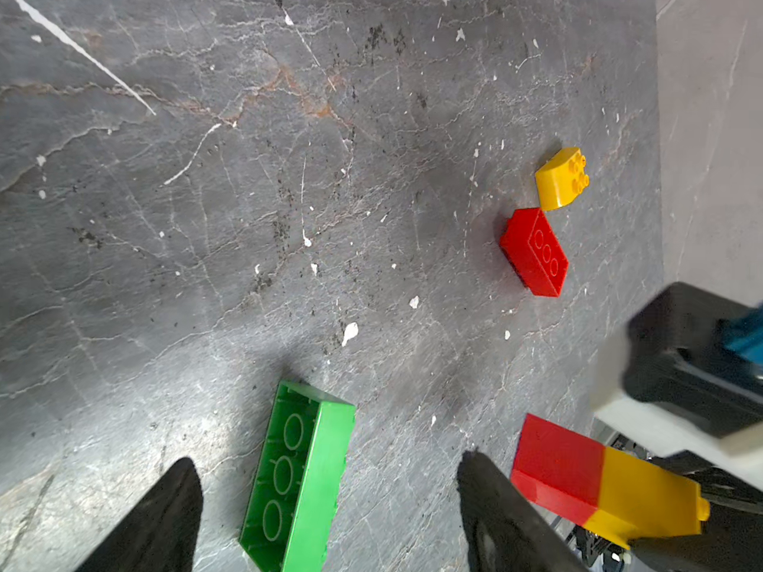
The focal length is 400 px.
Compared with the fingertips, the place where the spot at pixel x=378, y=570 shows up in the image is lower.
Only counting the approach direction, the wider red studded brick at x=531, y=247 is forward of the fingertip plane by 19.1 centimetres.
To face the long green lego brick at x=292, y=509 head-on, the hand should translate 1.5 centimetres left and 6.0 centimetres down.
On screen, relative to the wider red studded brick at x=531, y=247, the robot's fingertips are lower.
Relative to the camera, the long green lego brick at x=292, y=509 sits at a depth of 15.1 centimetres.
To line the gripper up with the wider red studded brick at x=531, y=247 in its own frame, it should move 14.2 centimetres right and 3.1 centimetres down.
